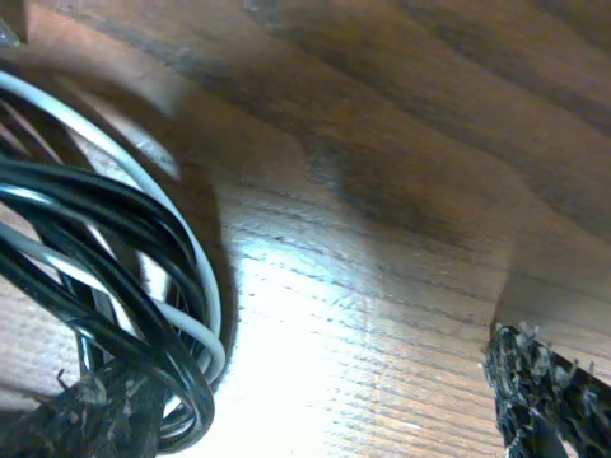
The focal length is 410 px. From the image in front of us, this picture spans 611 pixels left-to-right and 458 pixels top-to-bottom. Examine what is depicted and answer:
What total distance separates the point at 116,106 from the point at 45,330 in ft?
0.191

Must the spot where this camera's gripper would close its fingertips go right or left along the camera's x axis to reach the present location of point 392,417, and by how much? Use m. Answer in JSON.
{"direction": "right", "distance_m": 0.020}

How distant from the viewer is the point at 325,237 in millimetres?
88

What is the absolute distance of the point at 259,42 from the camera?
0.073 m

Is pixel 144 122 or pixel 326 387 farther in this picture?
pixel 326 387

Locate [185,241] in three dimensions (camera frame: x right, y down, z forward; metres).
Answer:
(-0.024, 0.002, 0.085)

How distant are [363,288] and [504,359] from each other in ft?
0.106

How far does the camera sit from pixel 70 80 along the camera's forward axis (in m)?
0.077

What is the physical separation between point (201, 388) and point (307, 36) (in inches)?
2.95

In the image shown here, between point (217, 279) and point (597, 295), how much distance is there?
0.086 metres

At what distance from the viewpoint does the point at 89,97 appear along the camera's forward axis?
3.06 inches

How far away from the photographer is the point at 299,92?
0.076 metres

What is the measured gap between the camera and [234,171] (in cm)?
8.3

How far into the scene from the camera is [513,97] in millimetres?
74

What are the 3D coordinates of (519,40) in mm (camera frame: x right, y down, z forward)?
(38, -33, 71)

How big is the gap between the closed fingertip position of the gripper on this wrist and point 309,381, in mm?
10

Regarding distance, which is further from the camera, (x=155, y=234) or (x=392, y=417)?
(x=392, y=417)

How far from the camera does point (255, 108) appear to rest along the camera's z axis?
7.8 cm

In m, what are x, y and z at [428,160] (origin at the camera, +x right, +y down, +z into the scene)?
(0.024, -0.013, 0.080)

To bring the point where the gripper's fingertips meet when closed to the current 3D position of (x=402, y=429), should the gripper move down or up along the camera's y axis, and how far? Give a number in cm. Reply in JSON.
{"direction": "down", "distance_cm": 1.9}

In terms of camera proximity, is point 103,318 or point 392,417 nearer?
point 103,318

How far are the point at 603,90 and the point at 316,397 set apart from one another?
3.63 inches

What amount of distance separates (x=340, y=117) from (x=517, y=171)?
3.7 cm

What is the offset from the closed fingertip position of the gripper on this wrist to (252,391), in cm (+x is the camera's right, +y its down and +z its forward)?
(-1.7, 0.7, 1.1)

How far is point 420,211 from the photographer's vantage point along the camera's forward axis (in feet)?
0.277
